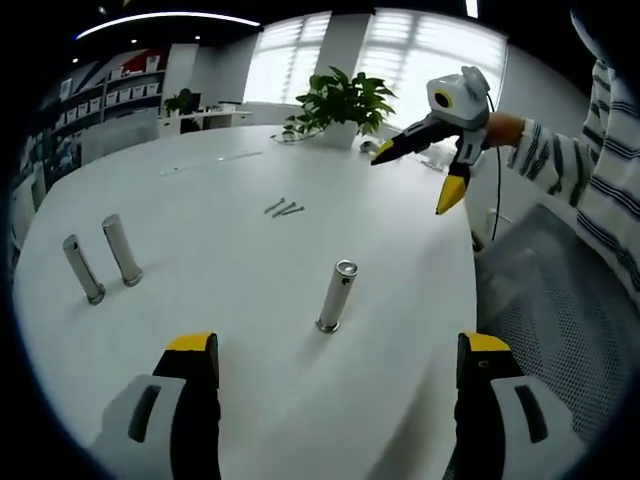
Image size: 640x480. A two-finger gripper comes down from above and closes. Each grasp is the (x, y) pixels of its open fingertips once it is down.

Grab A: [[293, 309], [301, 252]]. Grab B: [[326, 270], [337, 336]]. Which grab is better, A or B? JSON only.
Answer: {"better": "B", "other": "misses"}

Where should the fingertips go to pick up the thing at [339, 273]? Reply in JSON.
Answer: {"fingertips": [[300, 298], [368, 300]]}

